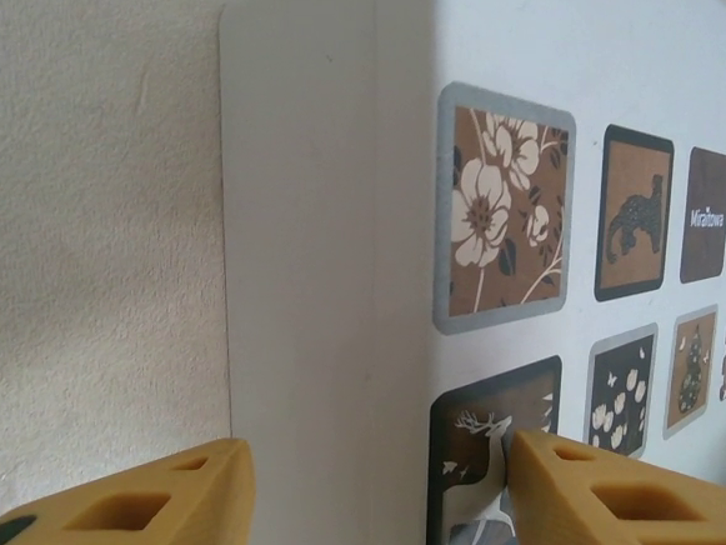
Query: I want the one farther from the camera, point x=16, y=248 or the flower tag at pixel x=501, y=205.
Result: Point x=16, y=248
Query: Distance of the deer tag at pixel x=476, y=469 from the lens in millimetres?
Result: 87 millimetres
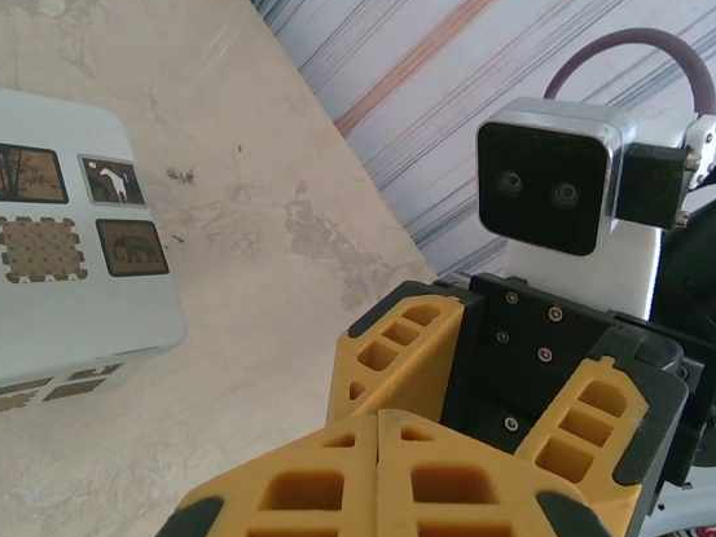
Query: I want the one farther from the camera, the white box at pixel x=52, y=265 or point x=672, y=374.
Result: The white box at pixel x=52, y=265
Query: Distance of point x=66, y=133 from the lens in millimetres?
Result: 317 millimetres
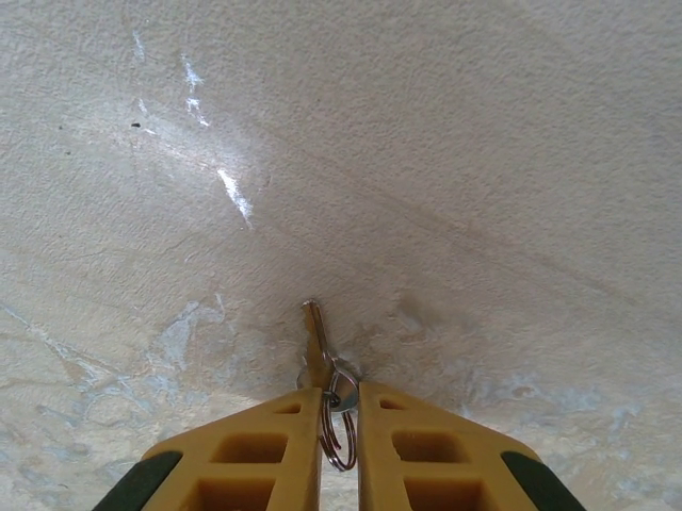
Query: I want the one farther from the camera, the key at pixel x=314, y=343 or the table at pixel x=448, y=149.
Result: The key
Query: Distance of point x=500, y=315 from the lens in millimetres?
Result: 80 millimetres
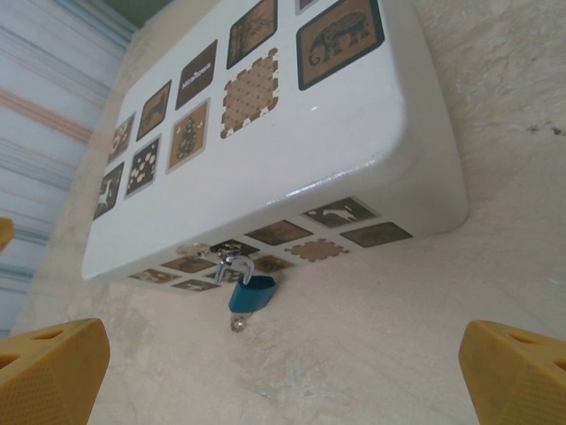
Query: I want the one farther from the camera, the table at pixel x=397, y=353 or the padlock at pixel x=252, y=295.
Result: The padlock
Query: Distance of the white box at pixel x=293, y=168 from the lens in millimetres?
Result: 135 millimetres
